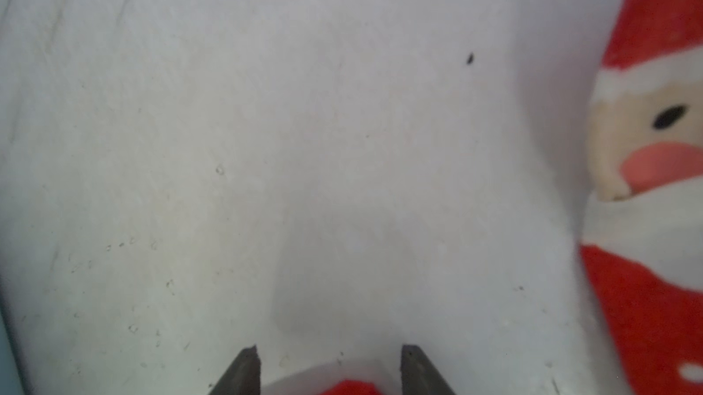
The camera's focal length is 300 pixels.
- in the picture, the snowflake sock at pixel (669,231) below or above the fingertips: above
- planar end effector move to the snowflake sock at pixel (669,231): right by 88 mm, up by 46 mm
